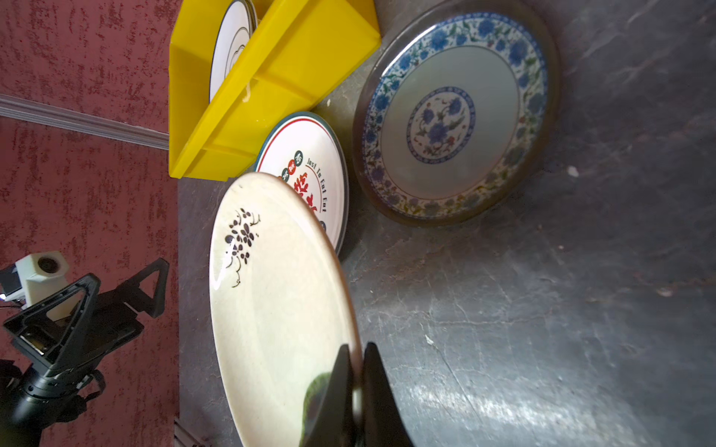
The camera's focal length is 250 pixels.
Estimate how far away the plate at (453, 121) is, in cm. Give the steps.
True size: about 14.8 cm
Opposite edges: (358, 111), (555, 114)
Size in the image = sqrt((555 - 358)^2 + (114 - 111)^2) = 197 px
Depth = focal length * true size / size in the image = 250 * 14.8 / 197 = 18.8 cm
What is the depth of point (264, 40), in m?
0.20
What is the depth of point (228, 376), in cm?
17.6
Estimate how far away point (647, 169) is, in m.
0.12
